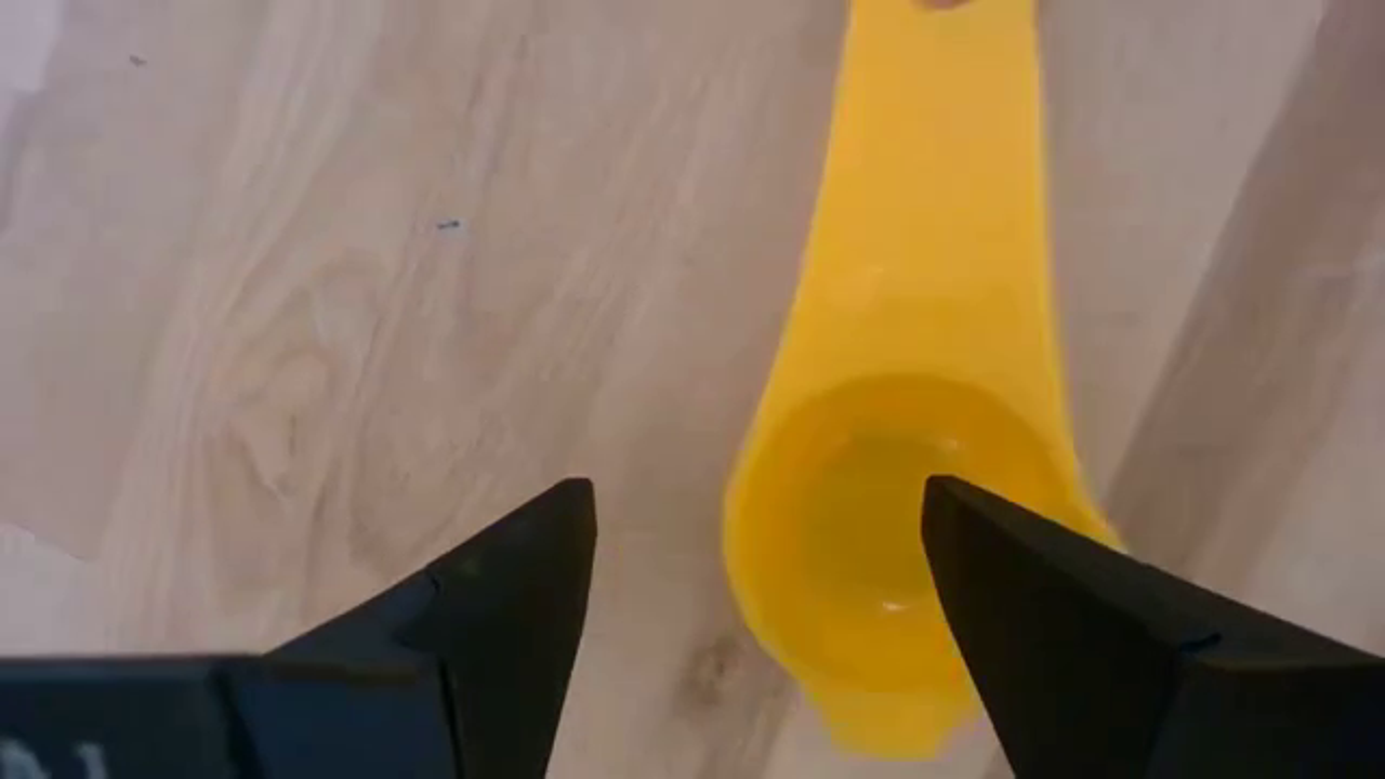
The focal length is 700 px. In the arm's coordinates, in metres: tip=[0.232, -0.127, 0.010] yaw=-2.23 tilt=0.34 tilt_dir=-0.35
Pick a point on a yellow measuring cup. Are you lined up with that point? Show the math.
Yellow measuring cup: pixel (899, 552)
Going straight down, the gripper lands at: (765, 496)
Error right in the image ≈ 0.024 m
Error up in the image ≈ -0.010 m
Image right, in the arm's axes = (cos(yaw), sin(yaw)) = (cos(-2.23), sin(-2.23)) = (-0.612, -0.790)
Image up, in the arm's axes = (-sin(yaw), cos(yaw)) = (0.790, -0.612)
Move = error right × image right + error up × image up = 0.024 × (-0.612, -0.790) + (-0.010) × (0.790, -0.612) = (-0.023, -0.013) m
Goal = tip + move = (0.232, -0.127) + (-0.023, -0.013) = (0.209, -0.140) m
Length of the move = √((-0.023)² + (-0.013)²) = 0.026 m
Lined up (within 0.02 m)? 0.026 ≥ 0.02, so no
